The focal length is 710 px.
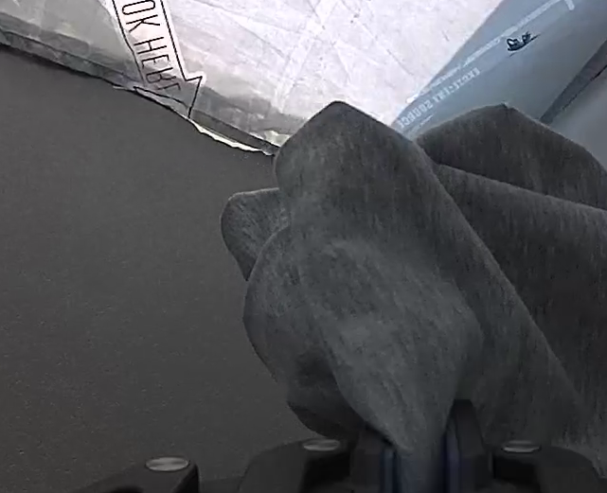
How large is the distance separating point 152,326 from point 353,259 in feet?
0.852

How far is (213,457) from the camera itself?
342 mm

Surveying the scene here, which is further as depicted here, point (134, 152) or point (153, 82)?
point (153, 82)

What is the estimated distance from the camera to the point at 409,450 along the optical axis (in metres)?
0.120

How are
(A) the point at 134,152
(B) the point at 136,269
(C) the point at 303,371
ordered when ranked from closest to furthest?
(C) the point at 303,371, (B) the point at 136,269, (A) the point at 134,152

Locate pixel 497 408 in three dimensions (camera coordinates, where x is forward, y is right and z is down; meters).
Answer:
(0.142, 0.040, 0.034)

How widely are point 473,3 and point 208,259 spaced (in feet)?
1.023

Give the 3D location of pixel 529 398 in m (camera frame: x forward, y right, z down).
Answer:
(0.146, 0.048, 0.033)

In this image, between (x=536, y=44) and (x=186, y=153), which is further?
(x=536, y=44)

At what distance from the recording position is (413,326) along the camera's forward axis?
0.132 meters

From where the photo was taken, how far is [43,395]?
0.311 metres

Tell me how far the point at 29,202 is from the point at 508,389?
12.52 inches

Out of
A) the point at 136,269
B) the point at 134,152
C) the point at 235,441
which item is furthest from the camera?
the point at 134,152

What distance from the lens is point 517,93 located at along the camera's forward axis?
0.641 meters

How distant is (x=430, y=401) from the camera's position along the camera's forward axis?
126mm

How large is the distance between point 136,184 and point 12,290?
0.427ft

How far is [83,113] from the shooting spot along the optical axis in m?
0.461

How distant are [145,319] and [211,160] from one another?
0.170 metres

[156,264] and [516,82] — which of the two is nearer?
[156,264]

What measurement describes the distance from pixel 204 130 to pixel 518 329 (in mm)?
420

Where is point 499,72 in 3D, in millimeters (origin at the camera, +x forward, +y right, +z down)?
(616, 176, -160)

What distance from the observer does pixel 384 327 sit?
132 mm

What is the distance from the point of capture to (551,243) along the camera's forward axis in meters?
0.157
